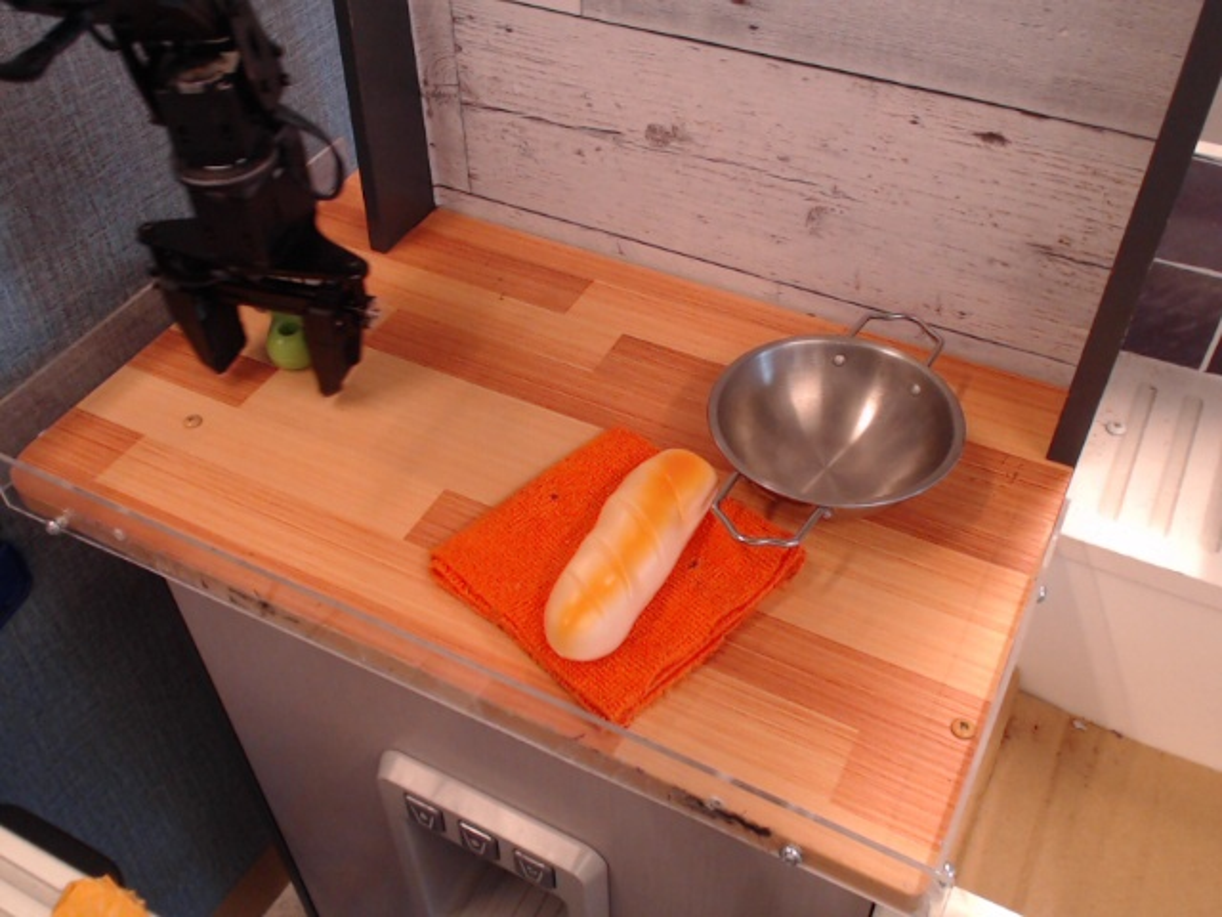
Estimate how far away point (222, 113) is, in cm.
41.7
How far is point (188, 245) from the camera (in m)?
0.476
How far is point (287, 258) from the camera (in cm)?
47.0
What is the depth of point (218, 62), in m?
0.420
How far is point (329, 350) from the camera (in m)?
0.483
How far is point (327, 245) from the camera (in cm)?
47.6
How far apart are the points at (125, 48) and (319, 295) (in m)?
0.116
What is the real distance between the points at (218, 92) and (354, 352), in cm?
13.5
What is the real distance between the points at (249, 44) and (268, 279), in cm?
11.2
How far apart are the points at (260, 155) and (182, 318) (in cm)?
9.3
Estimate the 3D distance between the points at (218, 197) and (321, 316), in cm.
6.0
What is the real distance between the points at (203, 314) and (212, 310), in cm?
1.0
